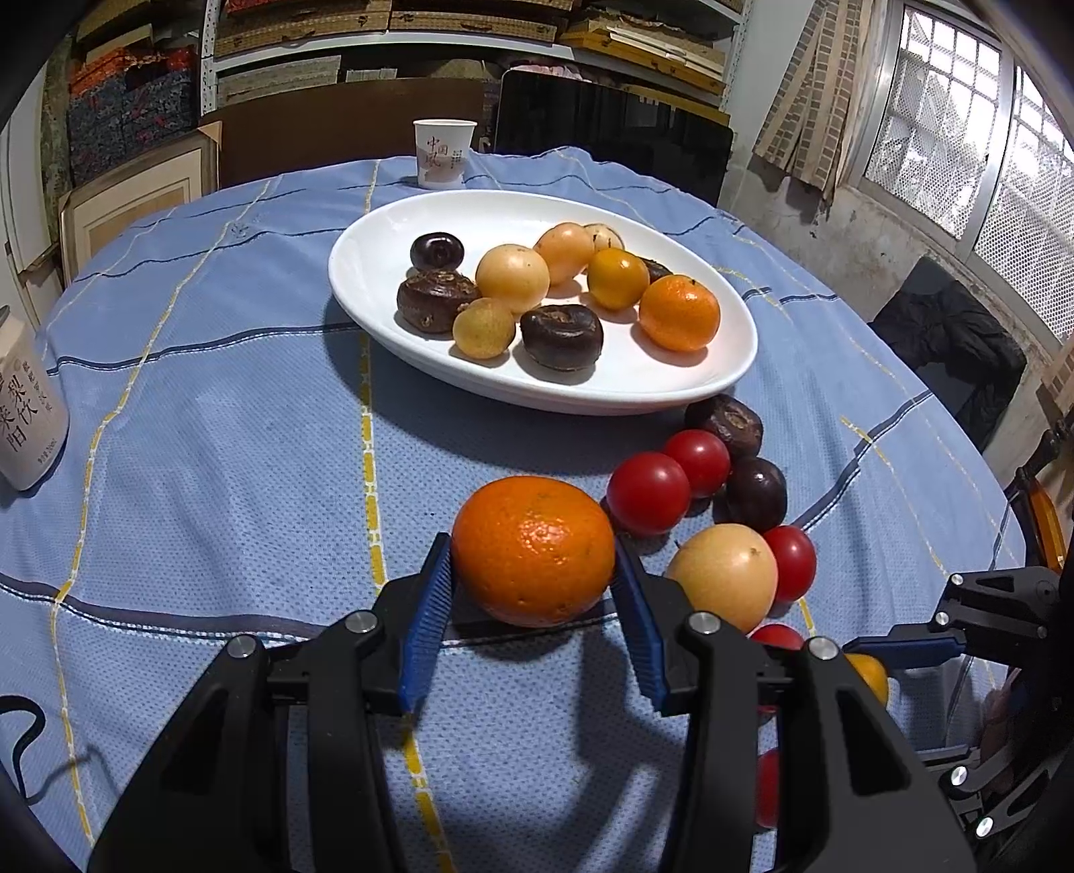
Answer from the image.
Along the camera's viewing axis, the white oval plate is eight inches out.
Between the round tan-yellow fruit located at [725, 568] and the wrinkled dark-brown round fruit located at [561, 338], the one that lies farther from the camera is the wrinkled dark-brown round fruit.
